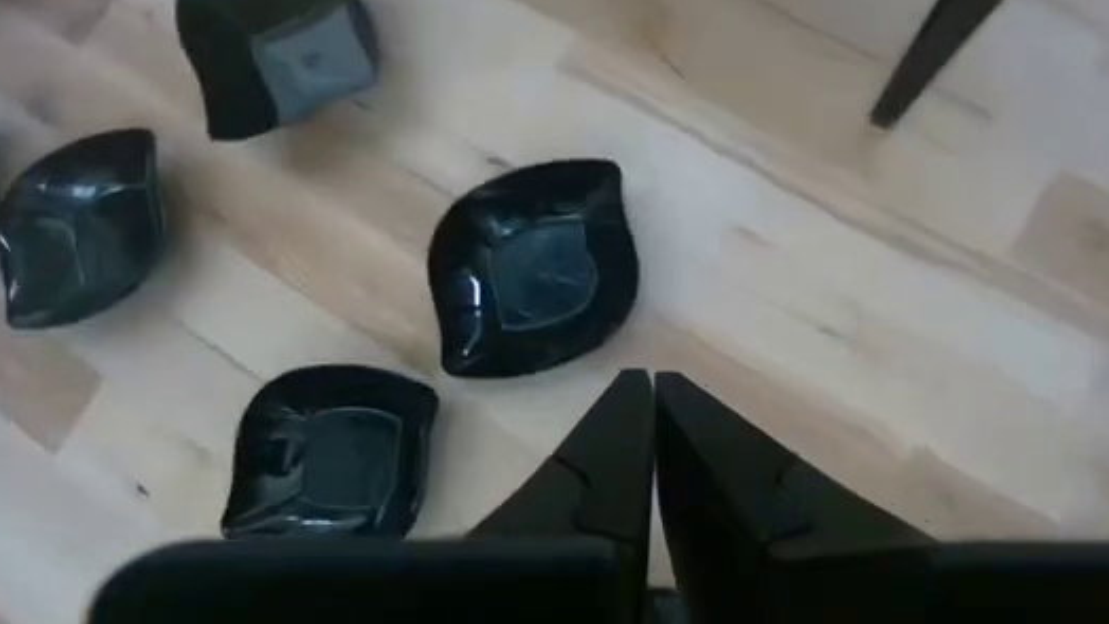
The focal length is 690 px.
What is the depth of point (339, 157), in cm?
33.9
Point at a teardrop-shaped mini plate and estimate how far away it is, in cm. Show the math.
Location: (81, 210)
Endpoints: (69, 146), (92, 314)
Size in the image = √((92 - 69)² + (314 - 146)²) = 170 px
Actual size ≈ 8.4 cm
Depth = focal length · actual size / size in the image = 690 · 8.4 / 170 = 34.1 cm
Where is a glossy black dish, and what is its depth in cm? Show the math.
Location: (532, 257)
Endpoints: (430, 285), (636, 252)
Size in the image = √((636 - 430)² + (285 - 252)²) = 209 px
Actual size ≈ 9.1 cm
Depth = focal length · actual size / size in the image = 690 · 9.1 / 209 = 30.0 cm
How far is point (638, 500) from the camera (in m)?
0.065
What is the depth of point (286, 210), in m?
0.339
